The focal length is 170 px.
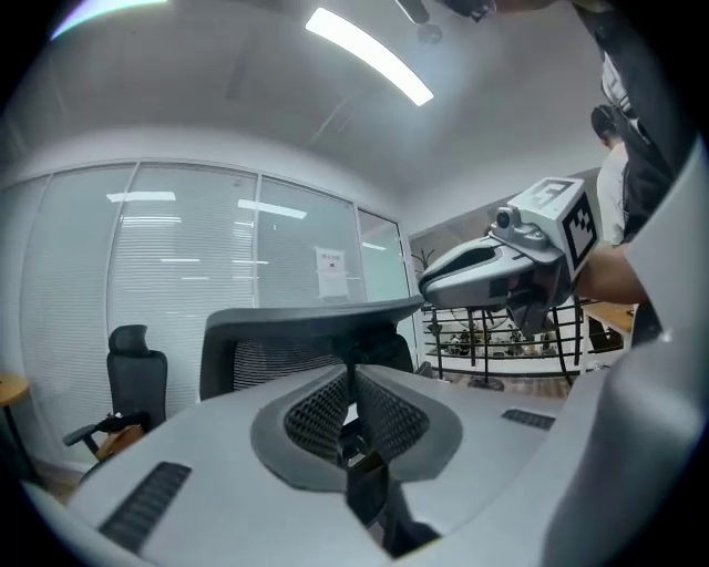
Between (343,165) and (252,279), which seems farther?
(343,165)

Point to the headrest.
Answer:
(305,322)

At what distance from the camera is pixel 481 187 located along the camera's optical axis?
1599 millimetres

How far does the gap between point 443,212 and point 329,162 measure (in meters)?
1.620

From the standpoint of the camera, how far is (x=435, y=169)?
6.751ft

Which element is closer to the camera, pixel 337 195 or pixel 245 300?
pixel 245 300

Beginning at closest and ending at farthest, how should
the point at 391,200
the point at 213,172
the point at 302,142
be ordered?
1. the point at 213,172
2. the point at 302,142
3. the point at 391,200

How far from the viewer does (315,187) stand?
1520 millimetres

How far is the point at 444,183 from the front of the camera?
197.9 centimetres

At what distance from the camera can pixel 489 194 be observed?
1535 mm

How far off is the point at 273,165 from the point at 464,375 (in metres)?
3.371

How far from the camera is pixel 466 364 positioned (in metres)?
2.026

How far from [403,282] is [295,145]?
2.196 metres

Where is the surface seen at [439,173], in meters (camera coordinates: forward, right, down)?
(2.031, 1.301, -1.646)

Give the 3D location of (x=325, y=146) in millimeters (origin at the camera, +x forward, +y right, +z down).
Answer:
(1698, -320, -1698)

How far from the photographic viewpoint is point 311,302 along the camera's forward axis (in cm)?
137.1

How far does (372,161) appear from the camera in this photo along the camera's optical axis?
2.172m

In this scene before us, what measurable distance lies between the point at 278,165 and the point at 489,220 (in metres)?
2.645
